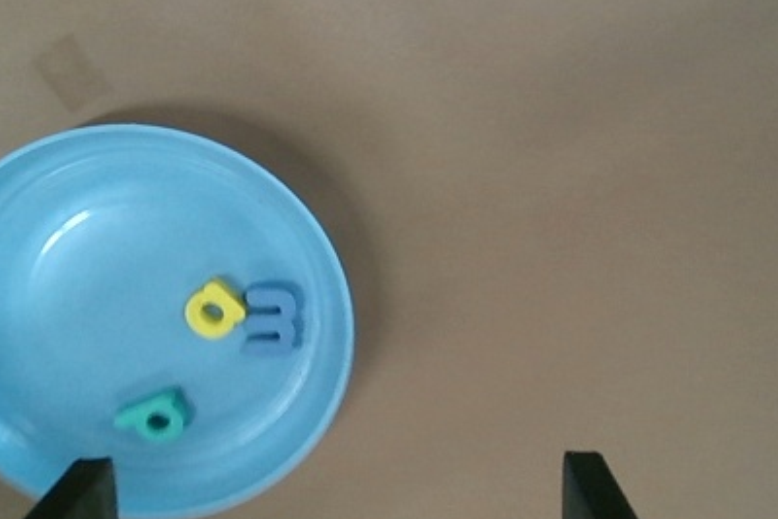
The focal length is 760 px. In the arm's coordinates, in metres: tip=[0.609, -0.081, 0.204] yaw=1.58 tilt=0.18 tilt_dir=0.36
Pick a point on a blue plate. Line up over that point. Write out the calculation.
Blue plate: pixel (63, 267)
Where the gripper would land: (342, 204)
Error right in the picture ≈ -0.134 m
Error up in the picture ≈ -0.023 m
Picture right, in the arm's axes = (cos(yaw), sin(yaw)) = (cos(1.58), sin(1.58)) = (-0.009, 1.000)
Picture up, in the arm's axes = (-sin(yaw), cos(yaw)) = (-1.000, -0.009)
Move = error right × picture right + error up × picture up = -0.134 × (-0.009, 1.000) + (-0.023) × (-1.000, -0.009) = (0.024, -0.134) m
New position = tip + move = (0.609, -0.081) + (0.024, -0.134) = (0.633, -0.215) m
Distance to move = √(0.024² + (-0.134)²) = 0.136 m
Lined up already (within 0.02 m)? 0.136 ≥ 0.02, so no
